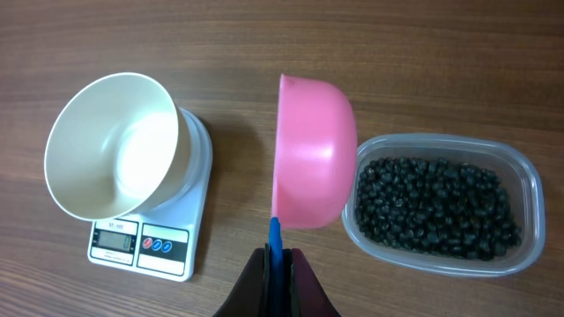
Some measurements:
If the bowl @ column 492, row 155 were pushed directly away from the centre of the photo, which way would it move in the image, right or left? Right
Should a person facing the camera turn right to look at the display? Yes
